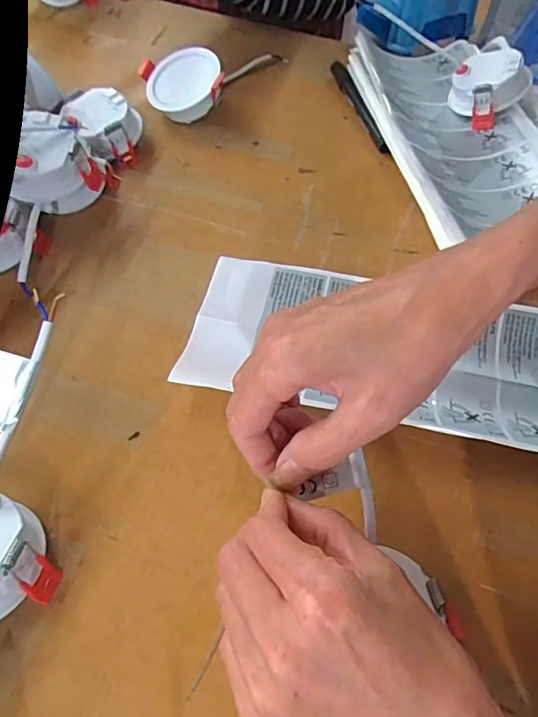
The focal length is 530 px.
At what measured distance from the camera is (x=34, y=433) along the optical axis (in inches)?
12.74

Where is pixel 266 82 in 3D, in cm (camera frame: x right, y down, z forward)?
(-0.2, -28.1, 54.2)

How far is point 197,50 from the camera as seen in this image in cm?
49.7

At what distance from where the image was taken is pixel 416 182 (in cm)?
43.1

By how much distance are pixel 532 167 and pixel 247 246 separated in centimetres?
25.5

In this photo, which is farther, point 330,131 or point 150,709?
point 330,131

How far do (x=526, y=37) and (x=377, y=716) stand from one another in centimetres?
234.6

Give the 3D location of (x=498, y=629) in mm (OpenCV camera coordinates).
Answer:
(118, 140, 274)

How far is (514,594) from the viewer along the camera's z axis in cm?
28.5

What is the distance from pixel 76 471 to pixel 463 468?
23.4cm

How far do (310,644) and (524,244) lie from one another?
0.173 meters

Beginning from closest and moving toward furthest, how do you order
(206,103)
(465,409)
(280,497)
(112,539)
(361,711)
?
(361,711) → (280,497) → (112,539) → (465,409) → (206,103)

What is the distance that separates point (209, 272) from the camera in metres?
0.403

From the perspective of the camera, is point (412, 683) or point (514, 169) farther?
point (514, 169)

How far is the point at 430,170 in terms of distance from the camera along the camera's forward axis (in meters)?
0.437

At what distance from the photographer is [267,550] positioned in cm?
19.6

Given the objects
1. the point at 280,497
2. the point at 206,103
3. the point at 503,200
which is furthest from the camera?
the point at 206,103

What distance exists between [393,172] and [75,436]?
1.164 ft

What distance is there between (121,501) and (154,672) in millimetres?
89

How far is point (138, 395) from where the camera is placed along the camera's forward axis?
34.4 cm

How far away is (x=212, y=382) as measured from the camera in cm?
33.2

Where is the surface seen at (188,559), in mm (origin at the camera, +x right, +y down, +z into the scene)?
(-43, 109, 288)

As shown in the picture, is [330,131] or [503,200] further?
[330,131]
